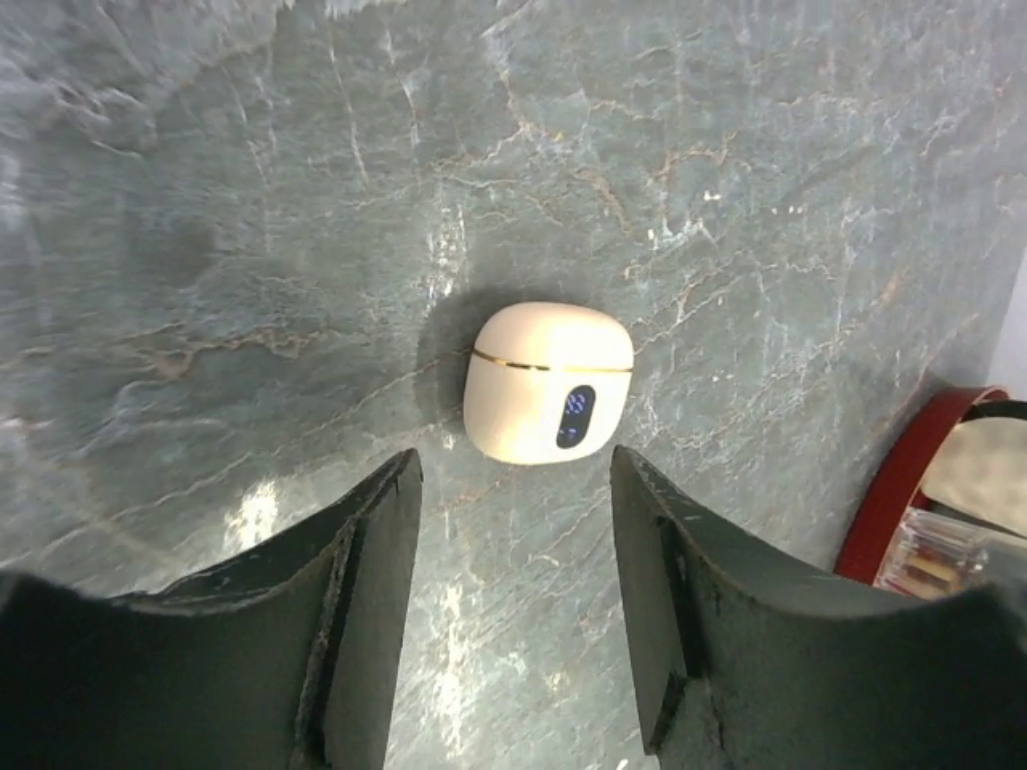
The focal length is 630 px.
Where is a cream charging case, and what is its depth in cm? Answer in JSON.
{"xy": [551, 364], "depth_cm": 16.1}
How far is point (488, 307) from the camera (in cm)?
17.2
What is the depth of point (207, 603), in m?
0.063
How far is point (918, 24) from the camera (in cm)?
28.7
